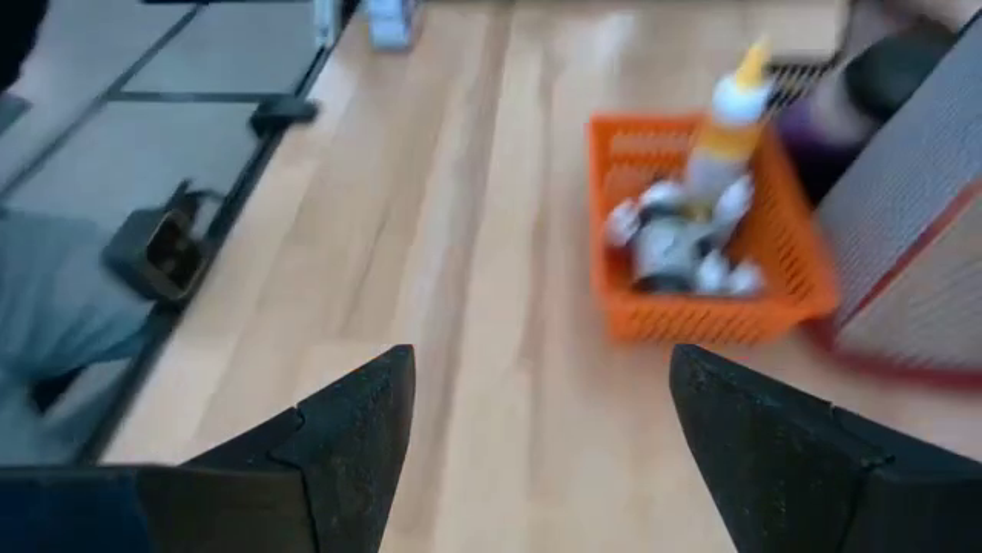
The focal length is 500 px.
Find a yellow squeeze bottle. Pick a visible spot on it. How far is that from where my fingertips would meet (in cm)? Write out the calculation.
Where the fingertips would meet: pixel (541, 366), depth ≈ 10.9 cm
Yellow squeeze bottle: pixel (728, 135), depth ≈ 27.9 cm
Ahead = object depth - fingertip depth = 27.9 - 10.9 = 17.0 cm
Right of the fingertips ≈ 12.2 cm
Down from the fingertips ≈ -10.1 cm
Straight-line distance = √(ahead² + right² + down²) = √(17.0² + 12.2² + (-10.1)²) = 23.2 cm
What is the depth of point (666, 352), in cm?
28.4
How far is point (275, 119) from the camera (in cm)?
43.8
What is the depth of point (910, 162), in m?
0.220
